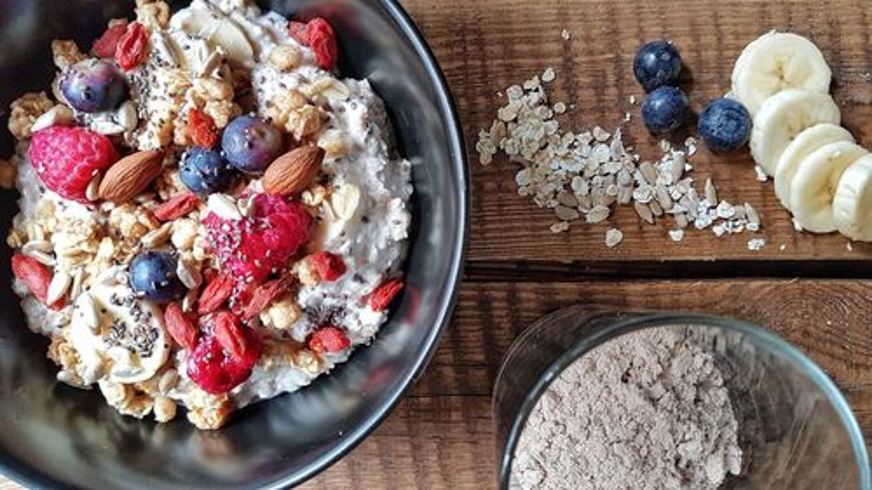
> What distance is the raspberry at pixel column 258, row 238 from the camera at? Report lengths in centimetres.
44 centimeters
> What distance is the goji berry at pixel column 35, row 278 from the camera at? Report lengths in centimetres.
46 centimeters
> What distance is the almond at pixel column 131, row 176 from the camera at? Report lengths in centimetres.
45 centimeters
